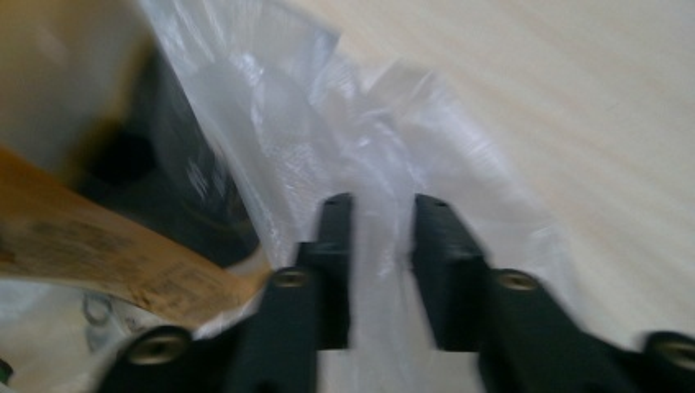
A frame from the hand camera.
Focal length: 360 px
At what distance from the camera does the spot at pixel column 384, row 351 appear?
Roughly 12.4cm.

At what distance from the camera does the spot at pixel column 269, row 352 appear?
Roughly 5.1cm.

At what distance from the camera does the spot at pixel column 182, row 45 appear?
Roughly 21.7cm.

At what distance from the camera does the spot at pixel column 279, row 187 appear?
Roughly 17.0cm.

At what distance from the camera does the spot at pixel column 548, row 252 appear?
Roughly 15.2cm.

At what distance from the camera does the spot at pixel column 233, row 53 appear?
Roughly 21.4cm.

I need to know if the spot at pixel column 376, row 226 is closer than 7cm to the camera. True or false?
False.

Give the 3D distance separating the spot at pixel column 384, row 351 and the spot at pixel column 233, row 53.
Roughly 18.5cm.

